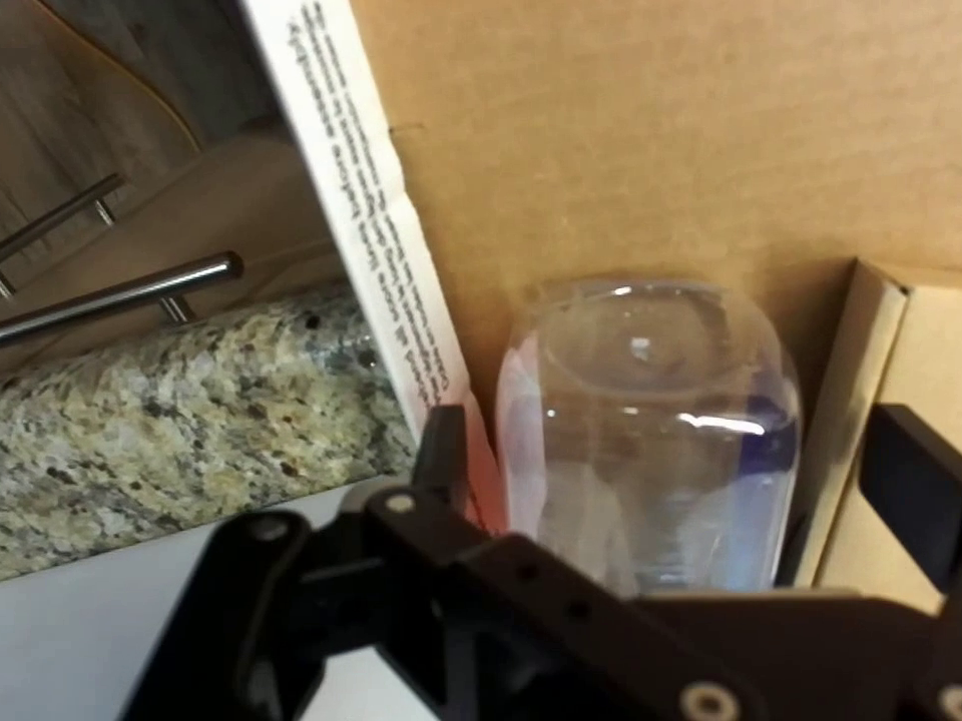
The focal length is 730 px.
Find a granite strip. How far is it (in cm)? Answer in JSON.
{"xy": [213, 419], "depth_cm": 22.3}
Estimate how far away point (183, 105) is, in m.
1.021
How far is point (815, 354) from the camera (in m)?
0.184
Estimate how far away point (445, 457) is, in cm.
13.1
